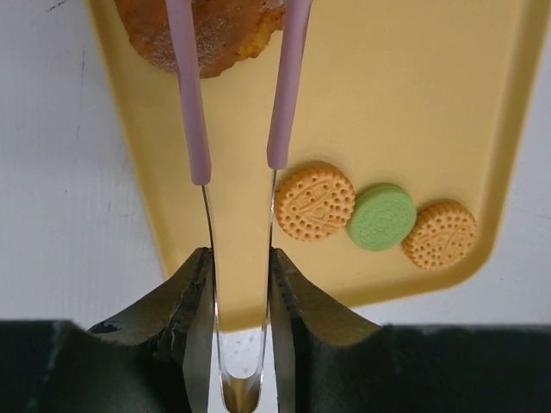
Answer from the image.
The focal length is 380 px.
To shift the view from the orange macaron toward the brown pastry, should the camera pan left or right?
left
If I put my fingers on the right side of the orange macaron, from the camera's view, are they between the orange macaron and the brown pastry?
no
